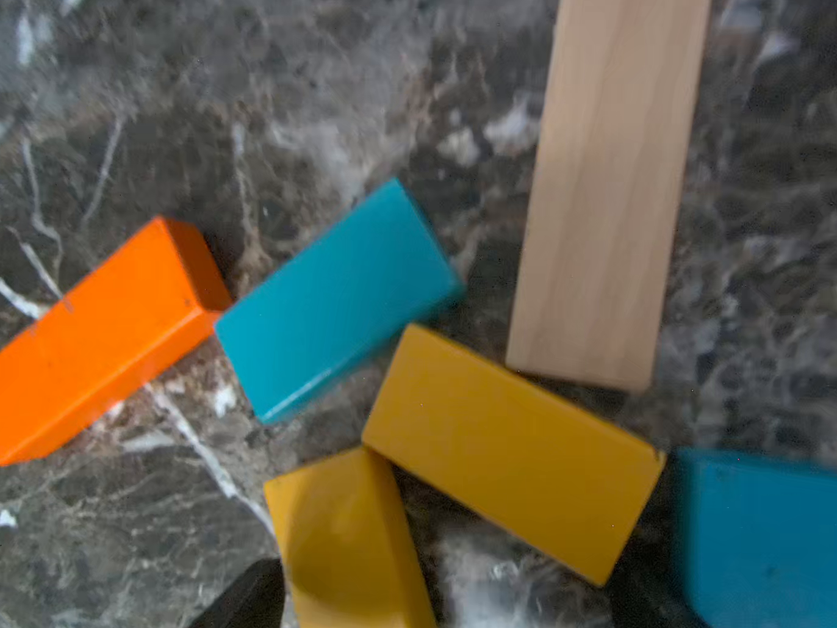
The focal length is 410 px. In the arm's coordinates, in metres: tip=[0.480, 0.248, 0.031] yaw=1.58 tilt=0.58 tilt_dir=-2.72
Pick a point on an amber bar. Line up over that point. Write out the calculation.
Amber bar: pixel (358, 569)
Where the gripper would land: (455, 557)
Gap right in the picture ≈ -0.019 m
Gap up in the picture ≈ 0.001 m
Picture right, in the arm's axes = (cos(yaw), sin(yaw)) = (cos(1.58), sin(1.58)) = (-0.009, 1.000)
Picture up, in the arm's axes = (-sin(yaw), cos(yaw)) = (-1.000, -0.009)
Move = gap right * picture right + gap up * picture up = -0.019 * (-0.009, 1.000) + 0.001 * (-1.000, -0.009) = (-0.001, -0.019) m
Goal = tip + move = (0.480, 0.248) + (-0.001, -0.019) = (0.479, 0.229) m
Distance to move = sqrt((-0.001)^2 + (-0.019)^2) = 0.019 m
Lined up to begin with (within 0.02 m)? 0.019 < 0.02, so yes
